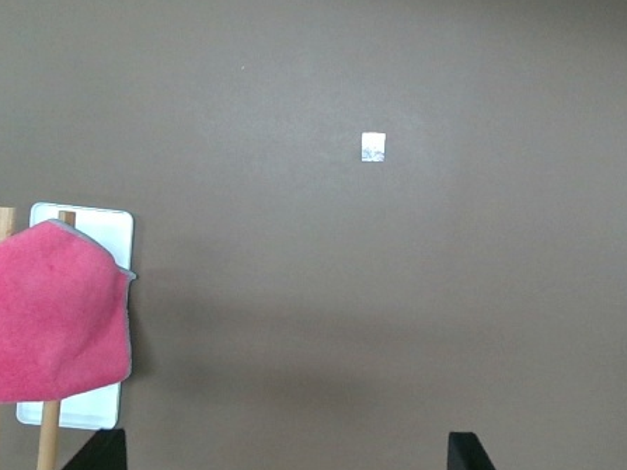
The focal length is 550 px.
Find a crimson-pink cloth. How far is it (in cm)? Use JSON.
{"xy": [44, 329], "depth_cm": 46.0}
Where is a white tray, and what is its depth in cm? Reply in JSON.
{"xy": [93, 408], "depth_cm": 58.4}
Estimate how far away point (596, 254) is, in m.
0.601
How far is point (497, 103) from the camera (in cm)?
58.6
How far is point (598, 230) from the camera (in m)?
0.600
